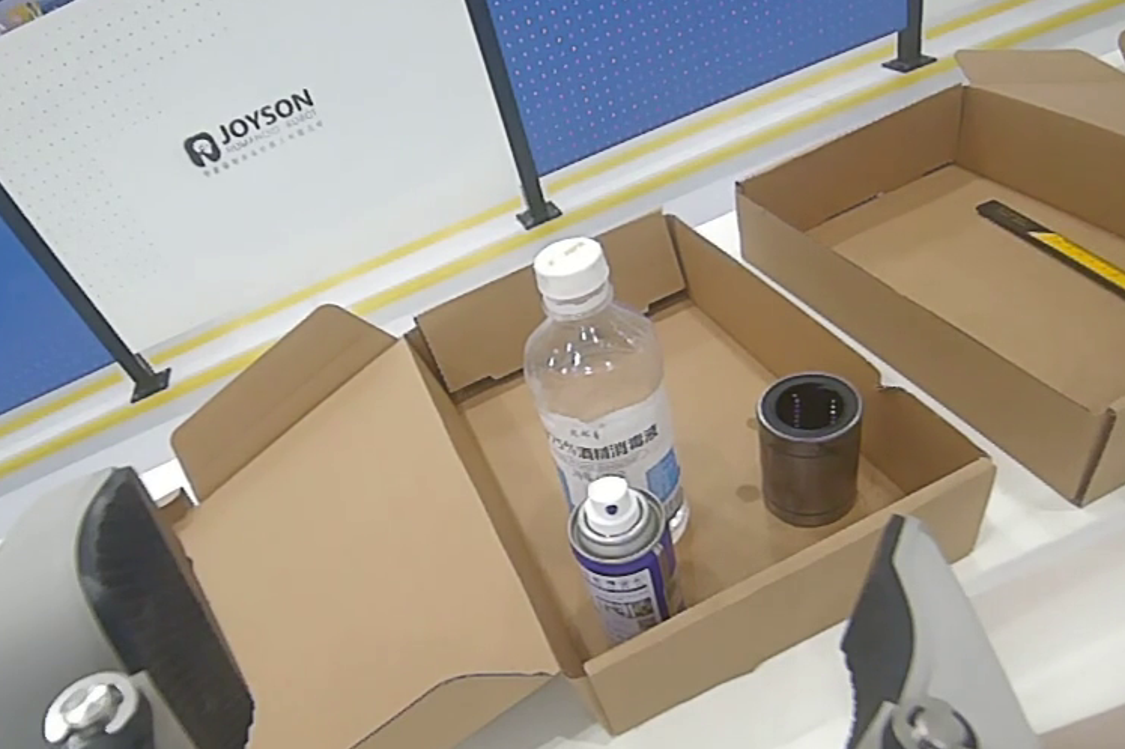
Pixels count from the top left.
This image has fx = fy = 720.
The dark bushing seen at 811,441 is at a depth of 35 centimeters.
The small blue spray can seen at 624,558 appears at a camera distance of 30 centimeters.
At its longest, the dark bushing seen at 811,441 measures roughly 8 centimeters.
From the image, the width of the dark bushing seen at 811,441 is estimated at 5 centimeters.
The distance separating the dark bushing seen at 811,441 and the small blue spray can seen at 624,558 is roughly 12 centimeters.
